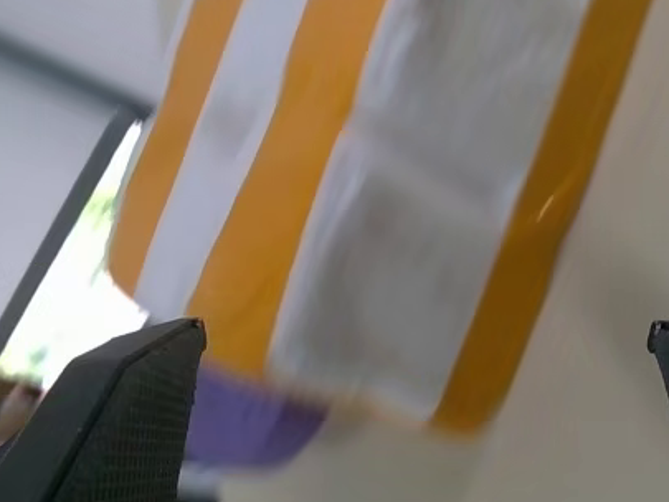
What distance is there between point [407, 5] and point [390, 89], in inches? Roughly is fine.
The distance is about 1 in.
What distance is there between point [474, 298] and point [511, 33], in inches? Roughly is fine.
The distance is about 3 in.
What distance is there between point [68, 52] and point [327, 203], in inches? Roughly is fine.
The distance is about 30 in.
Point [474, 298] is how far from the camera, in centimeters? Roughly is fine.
About 21 cm.
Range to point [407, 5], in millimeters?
176 mm from the camera.
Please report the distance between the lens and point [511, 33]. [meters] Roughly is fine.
0.19 m.
